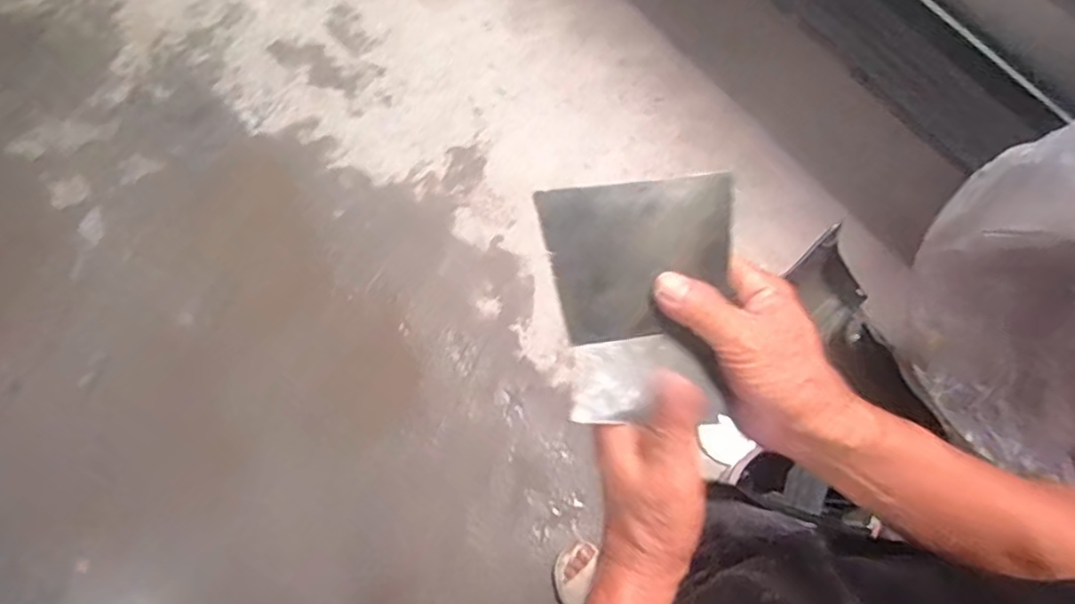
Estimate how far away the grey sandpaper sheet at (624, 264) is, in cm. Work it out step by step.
Opposite edges: (532, 200), (733, 200)
True size ≈ 11.5 cm
Apparent size = 733 - 532 = 201 px
Focal length ≈ 640 px
Distance = focal length · true size / apparent size = 640 · 11.5 / 201 = 36.6 cm
